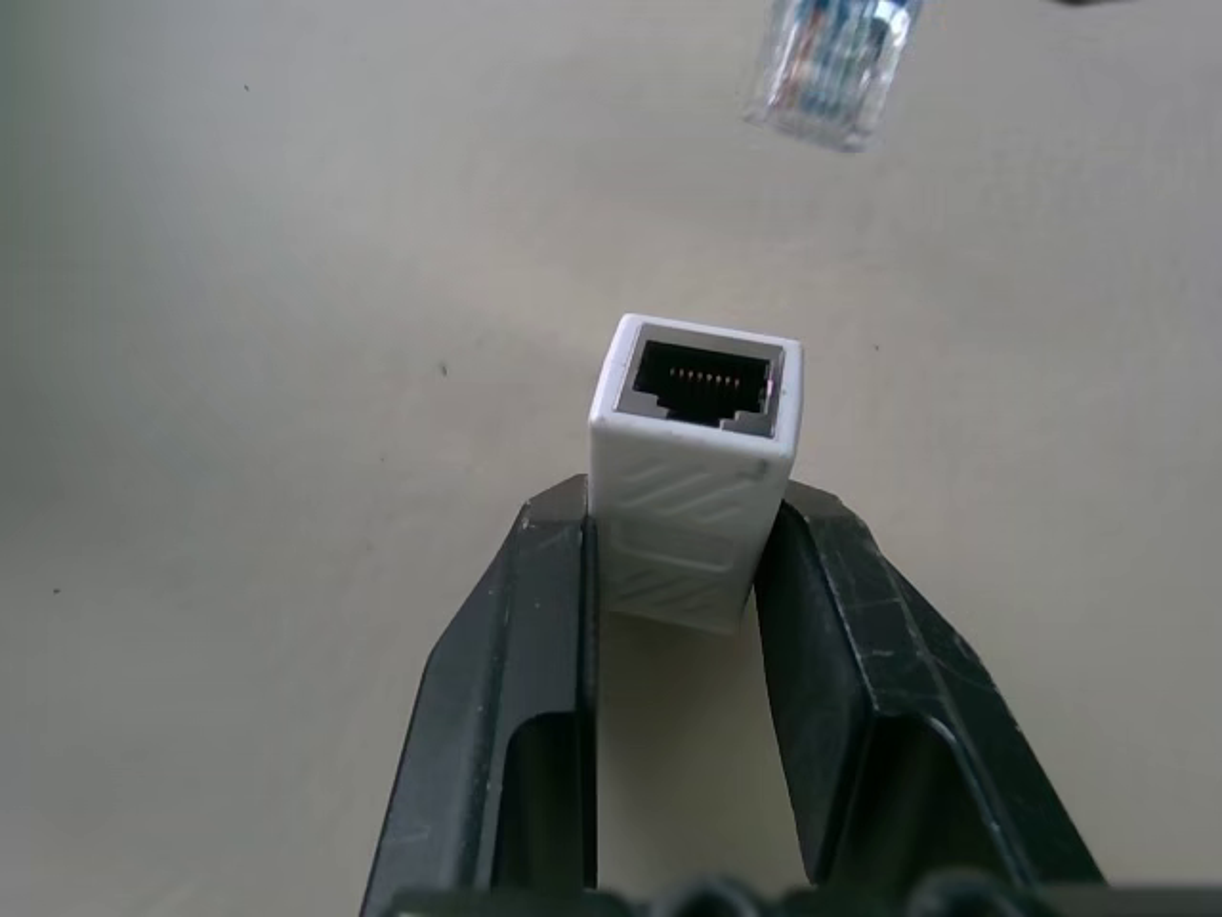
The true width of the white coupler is two centimetres.
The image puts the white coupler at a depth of eight centimetres.
